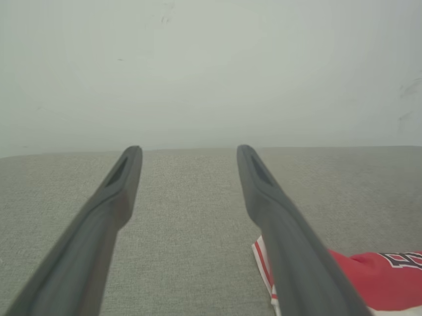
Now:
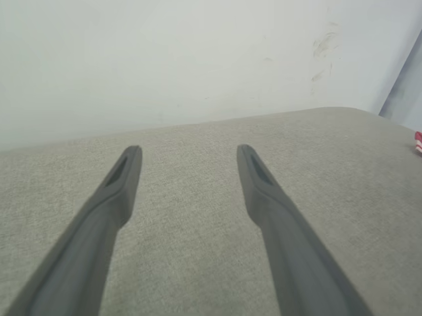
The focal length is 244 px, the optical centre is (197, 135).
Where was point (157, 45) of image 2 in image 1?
[262, 86]
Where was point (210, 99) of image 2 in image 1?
[299, 126]
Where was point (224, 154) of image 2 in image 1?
[304, 165]
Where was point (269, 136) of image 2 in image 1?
[343, 158]
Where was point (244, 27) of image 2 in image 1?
[333, 71]
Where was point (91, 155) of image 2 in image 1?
[220, 155]
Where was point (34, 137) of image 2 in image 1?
[175, 142]
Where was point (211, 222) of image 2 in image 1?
[291, 197]
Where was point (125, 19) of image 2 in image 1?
[242, 69]
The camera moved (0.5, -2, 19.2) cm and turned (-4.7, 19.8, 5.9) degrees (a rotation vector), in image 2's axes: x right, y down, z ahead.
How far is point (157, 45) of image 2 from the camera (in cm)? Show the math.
Match in image 1: (262, 86)
Lens distortion: small
With the camera's turn undone = (262, 86) rotated by (4.7, -19.8, -5.9) degrees = (170, 64)
Disparity in y = 64 - 45 = 19 px
Pixels from centre = 64 - 135 = -71 px
Depth = (focal length * move down - pixels from centre * move ahead) / disparity = (244 * (-2) - (-71) * 19.2) / 19 = (-488 - (-1363.2)) / 19 = 875.2 / 19 = 46.1 cm
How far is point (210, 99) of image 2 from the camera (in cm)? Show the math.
Match in image 1: (299, 126)
Lens distortion: small
With the camera's turn undone = (299, 126) rotated by (4.7, -19.8, -5.9) degrees = (207, 102)
Disparity in x = 207 - 210 = -3 px, too small to triangulate
Estimated depth: about 57.5 cm
